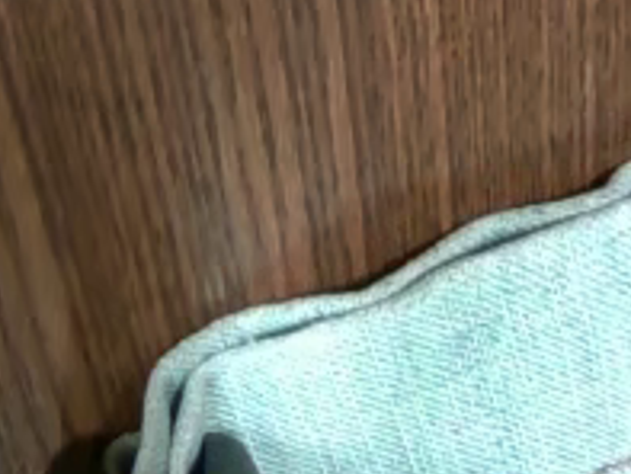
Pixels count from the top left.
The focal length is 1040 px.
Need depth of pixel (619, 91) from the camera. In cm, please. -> 9.7 centimetres
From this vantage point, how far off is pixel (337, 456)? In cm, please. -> 10.0 centimetres
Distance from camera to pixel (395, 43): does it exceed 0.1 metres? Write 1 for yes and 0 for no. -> 0
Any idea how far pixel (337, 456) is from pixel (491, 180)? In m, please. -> 0.029 metres
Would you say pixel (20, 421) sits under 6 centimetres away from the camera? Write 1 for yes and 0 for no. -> 0
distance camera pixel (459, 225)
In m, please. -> 0.098 metres
